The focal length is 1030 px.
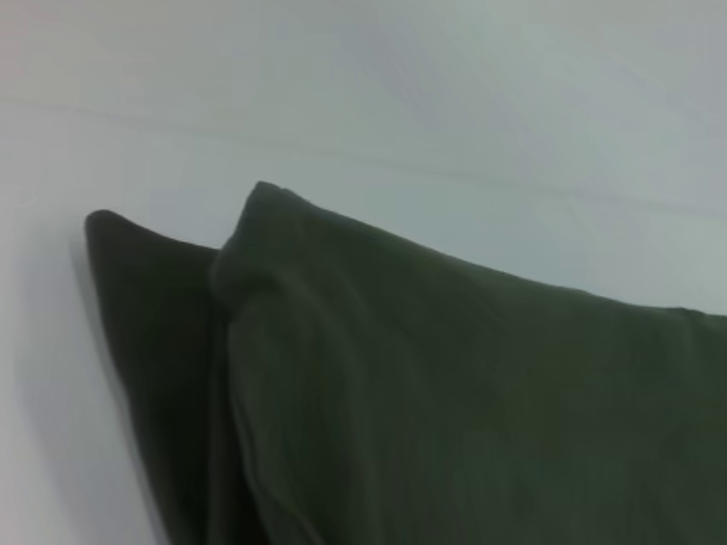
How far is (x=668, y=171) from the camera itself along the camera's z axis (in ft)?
1.951

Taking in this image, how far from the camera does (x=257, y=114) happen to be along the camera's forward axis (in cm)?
42.7

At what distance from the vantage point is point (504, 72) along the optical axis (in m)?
0.600

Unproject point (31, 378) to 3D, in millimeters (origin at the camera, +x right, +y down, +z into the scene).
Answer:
(-85, 27, 262)

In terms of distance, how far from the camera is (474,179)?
0.473 m

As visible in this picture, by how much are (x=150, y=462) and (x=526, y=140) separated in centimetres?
33.2

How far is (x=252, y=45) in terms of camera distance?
1.565 ft

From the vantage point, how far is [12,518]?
8.95 inches

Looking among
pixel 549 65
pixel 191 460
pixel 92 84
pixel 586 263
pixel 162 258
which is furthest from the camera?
pixel 549 65

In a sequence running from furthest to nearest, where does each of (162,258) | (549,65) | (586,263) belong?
1. (549,65)
2. (586,263)
3. (162,258)

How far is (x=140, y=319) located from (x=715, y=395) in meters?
0.240

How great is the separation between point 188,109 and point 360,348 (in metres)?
0.142

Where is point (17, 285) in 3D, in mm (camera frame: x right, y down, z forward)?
(-96, 4, 286)

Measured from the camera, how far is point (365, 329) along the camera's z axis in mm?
323

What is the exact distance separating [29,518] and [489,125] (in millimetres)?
355

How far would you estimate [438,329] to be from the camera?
35.0 centimetres

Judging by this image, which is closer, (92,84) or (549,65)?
(92,84)

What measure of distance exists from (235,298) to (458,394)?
0.262 ft

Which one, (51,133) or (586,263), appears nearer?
(51,133)

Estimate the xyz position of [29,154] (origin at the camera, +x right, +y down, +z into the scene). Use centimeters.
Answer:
(-10.8, -3.8, 33.5)

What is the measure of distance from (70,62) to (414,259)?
0.150m

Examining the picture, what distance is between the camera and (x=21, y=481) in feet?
0.774
